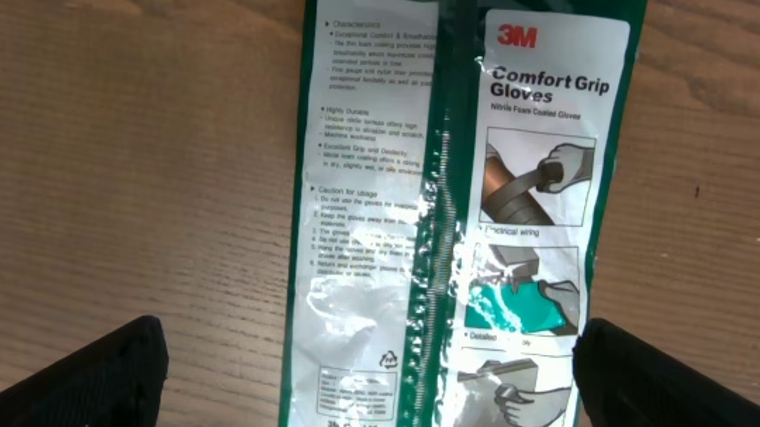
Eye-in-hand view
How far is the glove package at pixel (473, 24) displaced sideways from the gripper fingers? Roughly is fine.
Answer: I'd say 4 centimeters right.
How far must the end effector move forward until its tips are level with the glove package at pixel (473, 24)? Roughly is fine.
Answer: Still 12 centimeters.
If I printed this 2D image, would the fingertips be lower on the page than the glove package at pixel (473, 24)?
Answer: Yes.
